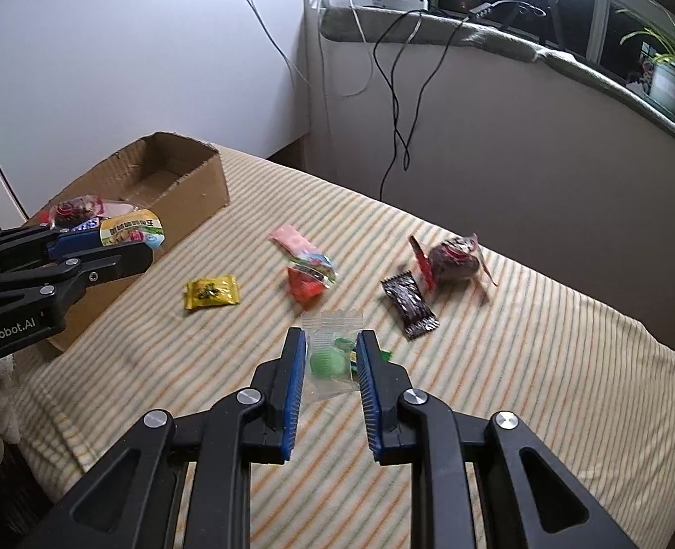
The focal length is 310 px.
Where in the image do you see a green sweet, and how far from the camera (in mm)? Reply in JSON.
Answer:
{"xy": [330, 360], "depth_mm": 116}

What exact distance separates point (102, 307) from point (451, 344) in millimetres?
303

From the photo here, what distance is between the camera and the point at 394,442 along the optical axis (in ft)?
0.224

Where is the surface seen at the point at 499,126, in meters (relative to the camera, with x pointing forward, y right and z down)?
(0.434, 0.286, -0.255)

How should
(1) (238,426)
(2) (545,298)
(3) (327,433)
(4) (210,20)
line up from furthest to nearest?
1. (4) (210,20)
2. (2) (545,298)
3. (3) (327,433)
4. (1) (238,426)

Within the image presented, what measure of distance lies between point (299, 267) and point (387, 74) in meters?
0.463

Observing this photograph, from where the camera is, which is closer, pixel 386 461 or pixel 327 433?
pixel 386 461

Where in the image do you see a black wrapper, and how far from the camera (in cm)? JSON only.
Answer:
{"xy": [408, 305], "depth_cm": 22.7}

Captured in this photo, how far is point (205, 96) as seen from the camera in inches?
16.41

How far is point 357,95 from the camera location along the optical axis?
560 mm

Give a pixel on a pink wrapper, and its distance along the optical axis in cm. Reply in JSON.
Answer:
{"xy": [293, 239], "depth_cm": 27.7}

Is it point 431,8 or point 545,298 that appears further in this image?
point 431,8

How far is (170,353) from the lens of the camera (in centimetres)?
20.6

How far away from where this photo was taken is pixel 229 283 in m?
0.247

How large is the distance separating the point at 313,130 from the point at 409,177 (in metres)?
0.260

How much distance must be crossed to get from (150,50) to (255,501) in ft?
1.720

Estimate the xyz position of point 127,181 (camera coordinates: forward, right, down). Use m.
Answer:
(0.327, -0.283, -0.123)

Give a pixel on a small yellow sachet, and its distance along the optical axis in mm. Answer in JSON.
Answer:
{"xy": [212, 292], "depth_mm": 234}

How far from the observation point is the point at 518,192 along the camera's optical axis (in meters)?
0.492

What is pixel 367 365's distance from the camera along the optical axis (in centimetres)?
9.8

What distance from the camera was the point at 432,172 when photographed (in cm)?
57.9
